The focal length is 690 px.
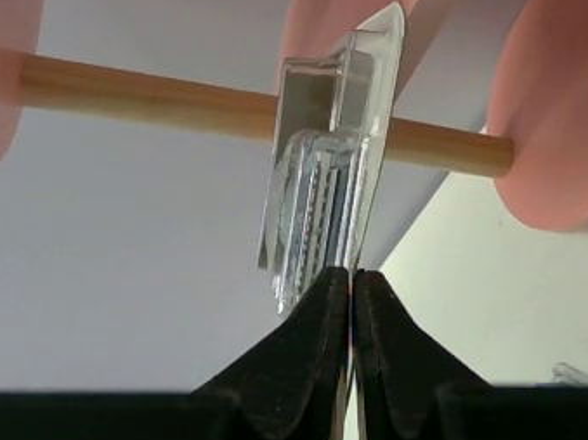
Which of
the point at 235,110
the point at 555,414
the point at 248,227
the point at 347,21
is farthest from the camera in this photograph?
the point at 248,227

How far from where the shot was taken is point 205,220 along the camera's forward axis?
0.690m

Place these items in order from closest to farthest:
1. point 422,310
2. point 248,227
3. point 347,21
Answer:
point 347,21, point 422,310, point 248,227

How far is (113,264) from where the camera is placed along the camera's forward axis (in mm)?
745

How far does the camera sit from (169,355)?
948 millimetres

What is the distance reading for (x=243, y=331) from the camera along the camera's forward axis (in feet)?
2.959

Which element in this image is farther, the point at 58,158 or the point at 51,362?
the point at 51,362

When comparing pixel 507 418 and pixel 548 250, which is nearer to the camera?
pixel 507 418

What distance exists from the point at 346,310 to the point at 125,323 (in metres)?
0.774

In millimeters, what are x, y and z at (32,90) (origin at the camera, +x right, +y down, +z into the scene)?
(-145, -72, 388)

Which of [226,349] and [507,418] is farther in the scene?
[226,349]

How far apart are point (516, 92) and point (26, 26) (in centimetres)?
31.8

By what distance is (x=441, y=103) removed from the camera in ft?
1.841

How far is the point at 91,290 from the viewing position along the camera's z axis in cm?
78.8

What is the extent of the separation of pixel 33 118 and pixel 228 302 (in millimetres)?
351

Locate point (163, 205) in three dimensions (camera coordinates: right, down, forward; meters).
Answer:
(-0.123, -0.015, 0.664)

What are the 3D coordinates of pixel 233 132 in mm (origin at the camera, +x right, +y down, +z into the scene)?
(-37, -54, 425)

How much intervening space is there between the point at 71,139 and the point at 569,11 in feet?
1.316

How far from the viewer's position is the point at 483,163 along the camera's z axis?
0.464 meters

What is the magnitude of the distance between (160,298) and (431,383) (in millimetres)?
754

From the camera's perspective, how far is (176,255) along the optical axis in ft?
2.426

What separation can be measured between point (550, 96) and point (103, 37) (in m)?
0.315

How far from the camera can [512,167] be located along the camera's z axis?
1.529ft
